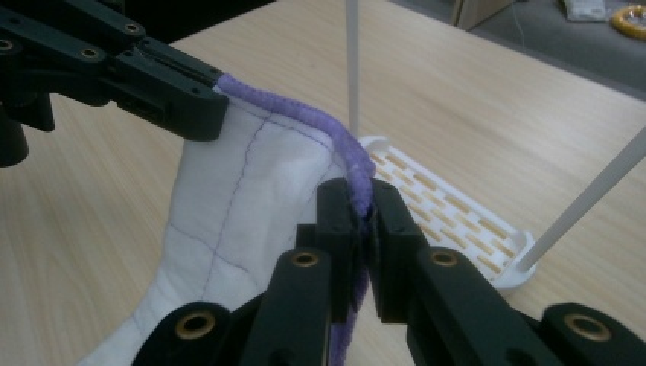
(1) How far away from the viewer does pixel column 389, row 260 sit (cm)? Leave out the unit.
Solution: 7.4
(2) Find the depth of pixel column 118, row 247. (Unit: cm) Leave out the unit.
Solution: 26.8
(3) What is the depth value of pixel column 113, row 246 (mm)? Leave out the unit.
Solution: 269
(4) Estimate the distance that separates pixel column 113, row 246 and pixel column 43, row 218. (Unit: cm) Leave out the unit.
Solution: 8.0
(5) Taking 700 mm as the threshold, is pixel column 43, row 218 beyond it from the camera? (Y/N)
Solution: N.
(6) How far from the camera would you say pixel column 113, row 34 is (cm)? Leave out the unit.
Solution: 13.9
